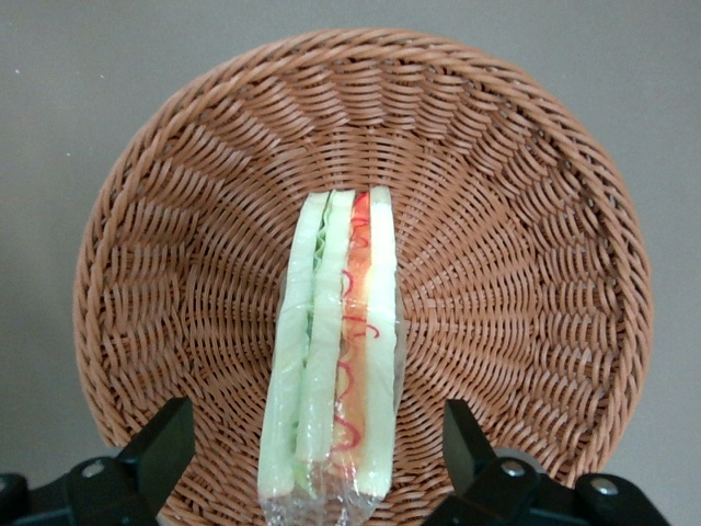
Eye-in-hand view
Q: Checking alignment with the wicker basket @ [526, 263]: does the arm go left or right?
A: I'm going with right.
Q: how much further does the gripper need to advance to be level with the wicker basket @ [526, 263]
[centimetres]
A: Looks like 9.7 centimetres.
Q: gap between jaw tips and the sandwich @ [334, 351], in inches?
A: It's 0.8 inches.
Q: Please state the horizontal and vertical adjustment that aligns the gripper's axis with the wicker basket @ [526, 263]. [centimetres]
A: Shift 11.6 centimetres to the right and 4.0 centimetres up.
